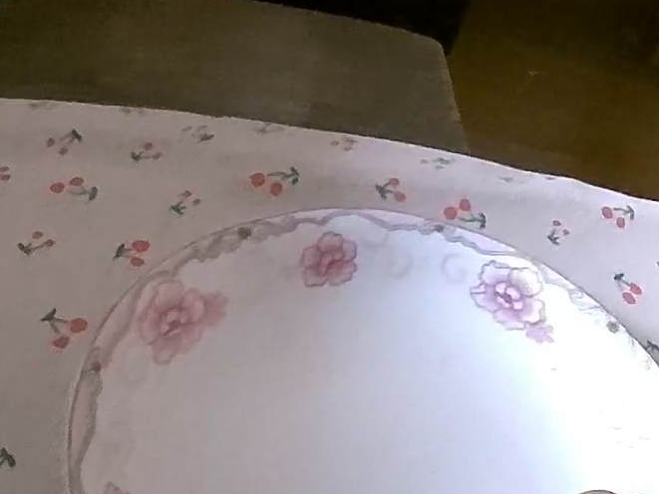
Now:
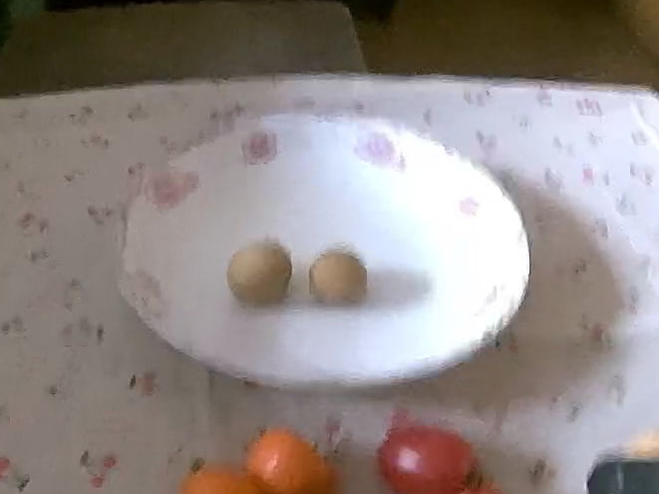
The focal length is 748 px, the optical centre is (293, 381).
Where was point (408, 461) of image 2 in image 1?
out of view
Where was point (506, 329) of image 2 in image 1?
out of view
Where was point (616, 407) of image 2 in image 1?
out of view
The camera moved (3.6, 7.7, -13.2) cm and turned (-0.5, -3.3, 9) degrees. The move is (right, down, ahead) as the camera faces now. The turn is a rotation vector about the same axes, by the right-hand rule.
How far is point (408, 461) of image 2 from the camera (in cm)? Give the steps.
Match in image 1: out of view, so can't triangulate
Estimated depth ≈ 26.3 cm
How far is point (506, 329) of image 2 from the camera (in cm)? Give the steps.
Match in image 1: out of view, so can't triangulate
Estimated depth ≈ 32.9 cm
